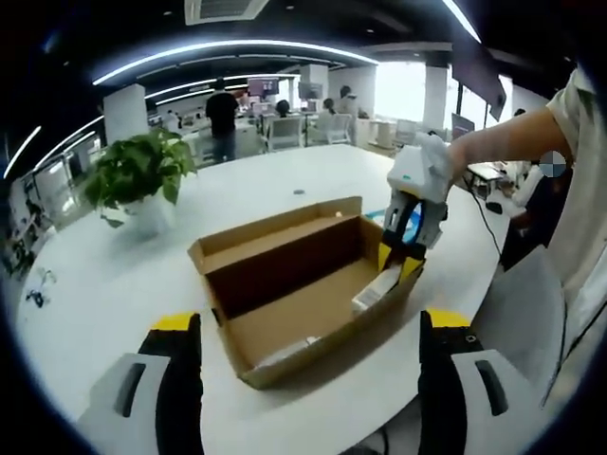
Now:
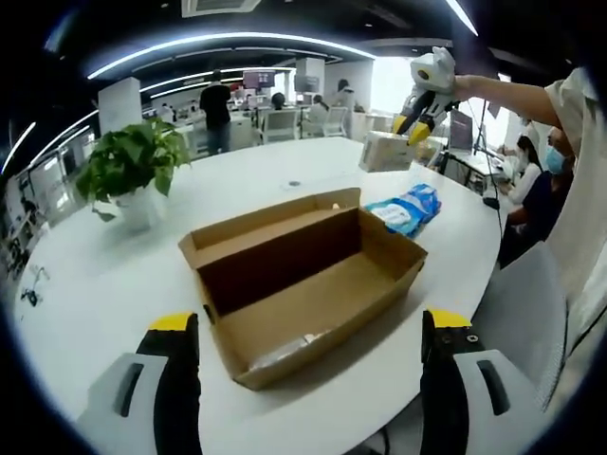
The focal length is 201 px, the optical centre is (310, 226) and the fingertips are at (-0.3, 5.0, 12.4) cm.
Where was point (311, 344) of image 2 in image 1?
[313, 345]
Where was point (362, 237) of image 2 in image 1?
[365, 244]
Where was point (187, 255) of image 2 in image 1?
[195, 261]
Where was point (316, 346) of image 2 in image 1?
[318, 347]
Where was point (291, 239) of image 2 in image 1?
[296, 246]
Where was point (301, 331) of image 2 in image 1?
[305, 333]
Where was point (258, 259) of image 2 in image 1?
[264, 265]
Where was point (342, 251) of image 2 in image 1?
[346, 258]
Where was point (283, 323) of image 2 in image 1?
[287, 326]
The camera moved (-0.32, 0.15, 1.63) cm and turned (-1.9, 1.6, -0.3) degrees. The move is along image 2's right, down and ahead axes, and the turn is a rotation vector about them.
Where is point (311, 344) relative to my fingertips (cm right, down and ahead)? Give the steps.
In image 1: (313, 345)
Lens distortion: too large to triangulate
Depth by eye ≈ 16.4 cm
Right of the camera ≈ 0.1 cm
Down from the camera ≈ 11.1 cm
Offset = (right, down, depth) - fingertips = (0.1, 11.1, 16.4) - (-0.3, 5.0, 12.4) = (0.4, 6.1, 4.0) cm
Would closing now pinch that exact spot? no
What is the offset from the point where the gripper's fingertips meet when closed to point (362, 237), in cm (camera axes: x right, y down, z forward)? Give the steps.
In image 1: (365, 244)
Lens distortion: small
With the camera's turn undone = (365, 244) rotated by (1.9, -1.6, 0.3) degrees = (359, 237)
Parallax in x = 359 - 362 = -3 px, too small to triangulate
Depth by eye ≈ 37.1 cm
Right of the camera ≈ 9.9 cm
Down from the camera ≈ 2.1 cm
Offset = (right, down, depth) - fingertips = (9.9, 2.1, 37.1) - (-0.3, 5.0, 12.4) = (10.2, -2.9, 24.7) cm
Would closing now pinch that exact spot? no
